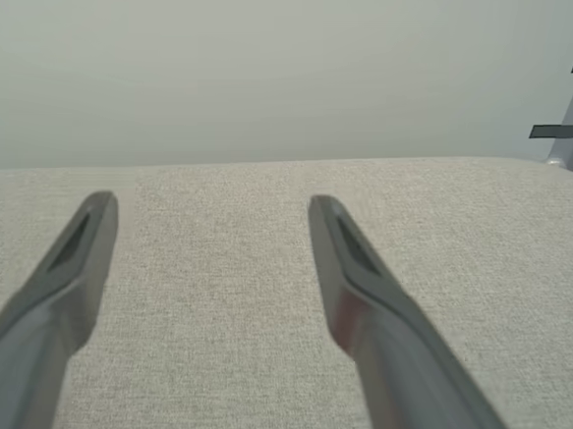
estimated depth of point (287, 153) (inches): 26.5
point (24, 421) depth (from camera) (inches): 2.4
distance from camera to point (175, 332) (inches): 10.9
